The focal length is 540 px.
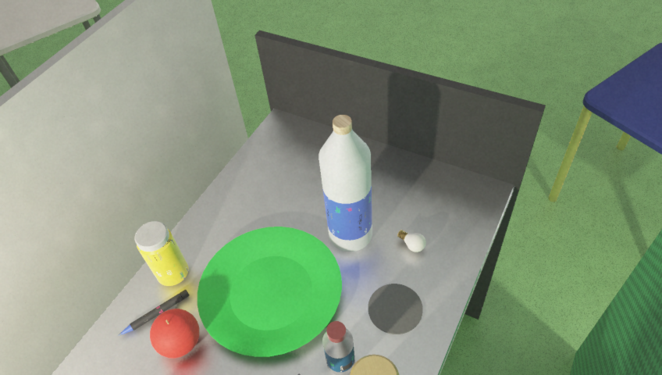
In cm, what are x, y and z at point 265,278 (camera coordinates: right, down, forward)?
(-12.6, 17.4, 103.5)

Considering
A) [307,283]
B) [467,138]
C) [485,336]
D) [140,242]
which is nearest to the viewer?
[140,242]

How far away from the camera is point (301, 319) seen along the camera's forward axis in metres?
0.972

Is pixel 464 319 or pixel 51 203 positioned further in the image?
pixel 464 319

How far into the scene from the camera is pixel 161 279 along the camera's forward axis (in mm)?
1019

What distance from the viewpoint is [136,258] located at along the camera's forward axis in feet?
4.149

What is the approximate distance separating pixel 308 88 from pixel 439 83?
323 millimetres

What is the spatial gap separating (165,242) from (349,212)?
1.082 ft

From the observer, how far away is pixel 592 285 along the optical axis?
5.463ft

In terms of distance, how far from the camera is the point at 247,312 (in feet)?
3.252

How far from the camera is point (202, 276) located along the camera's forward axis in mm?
1025

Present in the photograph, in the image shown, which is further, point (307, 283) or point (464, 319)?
point (464, 319)

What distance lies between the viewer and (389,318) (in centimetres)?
96.5

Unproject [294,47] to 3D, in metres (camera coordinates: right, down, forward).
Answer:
(-0.078, -0.300, 1.157)

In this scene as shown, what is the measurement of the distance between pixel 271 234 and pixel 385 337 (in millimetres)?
305

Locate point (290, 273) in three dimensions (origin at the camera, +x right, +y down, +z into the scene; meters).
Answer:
(-0.077, 0.166, 1.037)

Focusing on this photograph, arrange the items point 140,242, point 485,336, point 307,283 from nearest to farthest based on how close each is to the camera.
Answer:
point 140,242 → point 307,283 → point 485,336

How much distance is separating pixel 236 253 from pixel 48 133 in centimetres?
39.8

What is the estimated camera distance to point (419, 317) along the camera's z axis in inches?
37.85

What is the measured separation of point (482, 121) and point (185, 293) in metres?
0.659

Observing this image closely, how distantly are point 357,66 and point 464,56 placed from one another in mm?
1454

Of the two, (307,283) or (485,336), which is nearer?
(307,283)

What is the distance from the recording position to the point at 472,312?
1608mm
